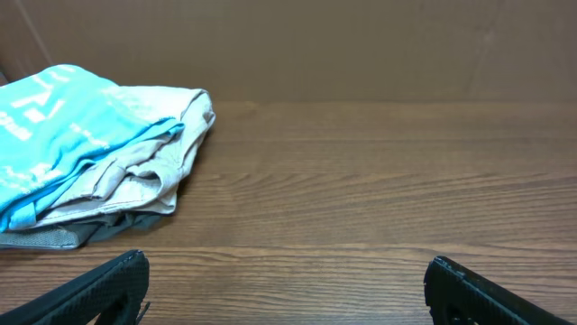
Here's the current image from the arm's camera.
Input: is the garment at [73, 118] left of the jaws
Output: Yes.
Input: Along the approach axis only, how far from the fingertips to the garment at [73, 118]? No need to be exact.
Output: About 245 mm.
